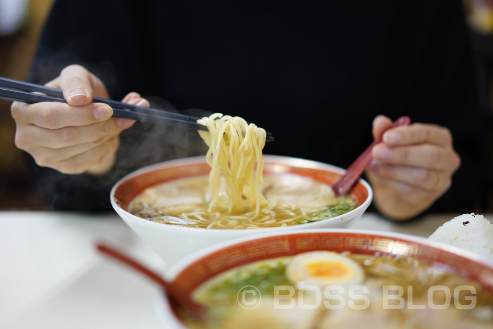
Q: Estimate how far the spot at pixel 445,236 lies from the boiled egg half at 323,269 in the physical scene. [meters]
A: 0.103 m
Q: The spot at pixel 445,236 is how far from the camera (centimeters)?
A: 39.5 cm
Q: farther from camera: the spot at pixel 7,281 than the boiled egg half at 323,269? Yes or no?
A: yes
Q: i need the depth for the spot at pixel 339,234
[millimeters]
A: 365 mm
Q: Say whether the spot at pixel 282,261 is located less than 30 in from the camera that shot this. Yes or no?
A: yes
